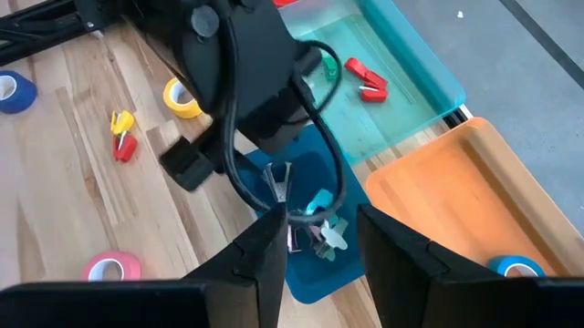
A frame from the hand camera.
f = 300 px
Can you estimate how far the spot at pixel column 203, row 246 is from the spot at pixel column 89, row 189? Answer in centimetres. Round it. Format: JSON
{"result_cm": 19}

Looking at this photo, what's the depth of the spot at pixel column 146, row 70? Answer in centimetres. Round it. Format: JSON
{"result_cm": 48}

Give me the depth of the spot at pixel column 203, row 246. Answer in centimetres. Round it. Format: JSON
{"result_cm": 40}

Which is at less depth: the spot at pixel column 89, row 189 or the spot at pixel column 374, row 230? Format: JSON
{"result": "spot at pixel column 374, row 230"}

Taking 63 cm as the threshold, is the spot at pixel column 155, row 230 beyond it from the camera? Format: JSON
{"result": false}

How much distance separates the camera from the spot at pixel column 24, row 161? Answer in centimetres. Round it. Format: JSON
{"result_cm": 43}

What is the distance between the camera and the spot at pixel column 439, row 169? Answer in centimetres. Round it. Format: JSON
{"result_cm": 42}

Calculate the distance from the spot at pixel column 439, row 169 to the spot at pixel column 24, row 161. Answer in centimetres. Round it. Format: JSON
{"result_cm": 61}

